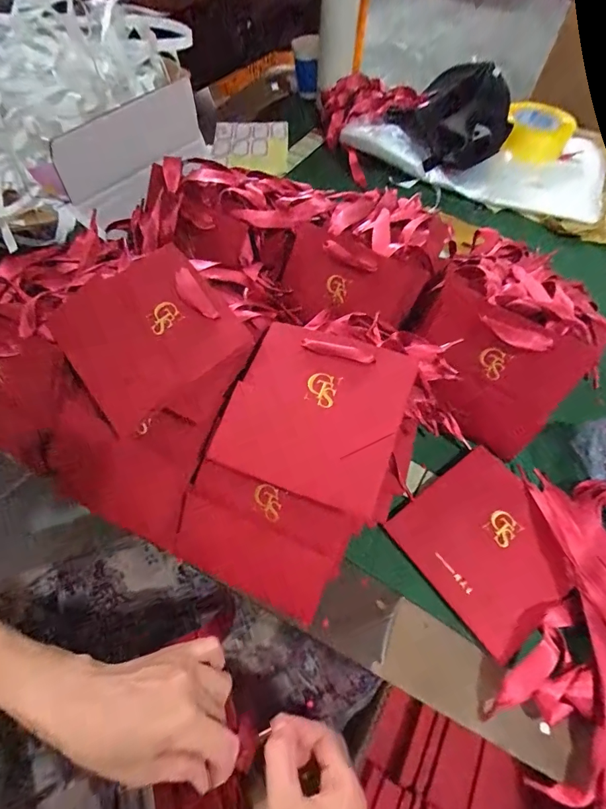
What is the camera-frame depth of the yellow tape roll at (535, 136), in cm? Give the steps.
Edges: (508, 114), (577, 128)
True size across the line of sight ≈ 12.5 cm
Apparent size = √((577 - 508)² + (128 - 114)²) = 70 px
Focal length ≈ 390 px
Depth = focal length × true size / apparent size = 390 × 12.5 / 70 = 69.6 cm
